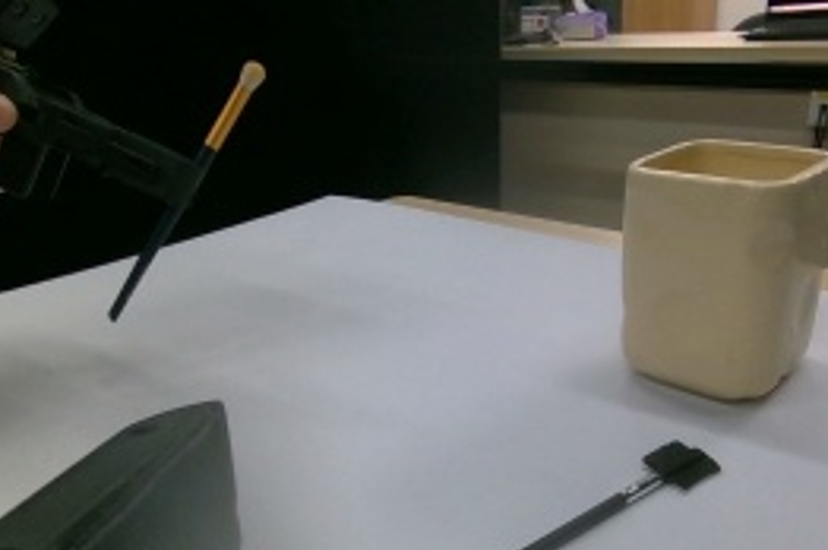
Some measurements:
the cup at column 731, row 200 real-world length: 13.4cm.
